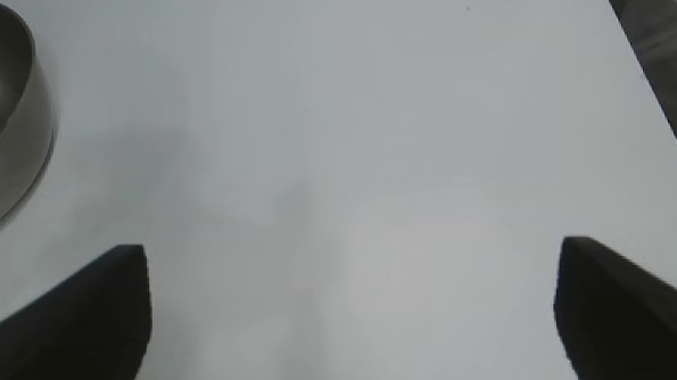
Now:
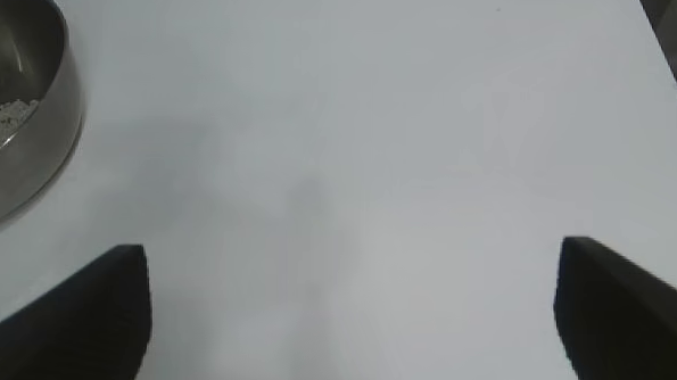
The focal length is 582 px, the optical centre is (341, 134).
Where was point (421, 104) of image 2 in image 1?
[397, 103]
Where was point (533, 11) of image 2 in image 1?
[501, 8]
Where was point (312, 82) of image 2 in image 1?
[287, 86]
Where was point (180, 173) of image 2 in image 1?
[157, 183]
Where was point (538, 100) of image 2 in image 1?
[511, 95]
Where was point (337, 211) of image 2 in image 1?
[319, 213]
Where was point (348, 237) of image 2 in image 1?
[331, 238]
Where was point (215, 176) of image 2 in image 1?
[194, 185]
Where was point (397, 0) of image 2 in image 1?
[368, 1]
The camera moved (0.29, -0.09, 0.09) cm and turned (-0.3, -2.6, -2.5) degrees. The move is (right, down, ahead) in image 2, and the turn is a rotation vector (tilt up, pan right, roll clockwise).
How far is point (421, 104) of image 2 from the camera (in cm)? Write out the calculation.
Match in image 1: (397, 103)
Lens distortion: small
Without the rotation = (397, 103) rotated by (0.3, 2.6, 2.5) degrees = (425, 103)
Parallax in x = 425 - 421 = 4 px, too small to triangulate
Estimated depth ≈ 44.6 cm
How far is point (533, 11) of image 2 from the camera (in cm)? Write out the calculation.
Match in image 1: (501, 8)
Lens distortion: small
Without the rotation = (501, 8) rotated by (0.3, 2.6, 2.5) degrees = (536, 11)
Parallax in x = 536 - 533 = 3 px, too small to triangulate
Estimated depth ≈ 49.8 cm
